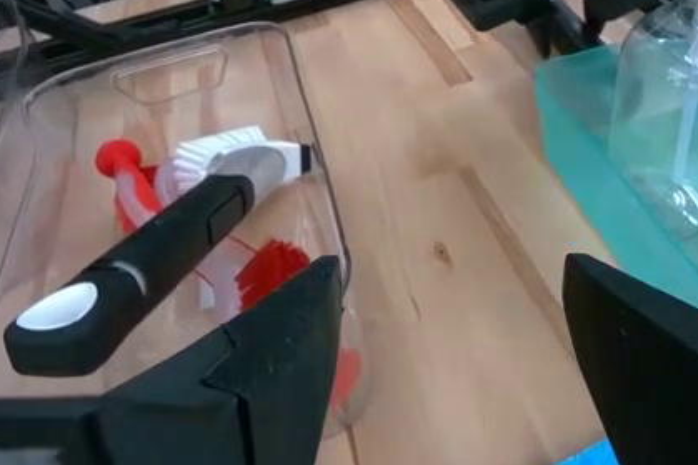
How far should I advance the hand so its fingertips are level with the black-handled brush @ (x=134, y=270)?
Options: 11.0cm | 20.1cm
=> 11.0cm
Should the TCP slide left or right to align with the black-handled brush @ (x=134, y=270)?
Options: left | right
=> left
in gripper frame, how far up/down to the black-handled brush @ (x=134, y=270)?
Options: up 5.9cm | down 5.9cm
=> down 5.9cm
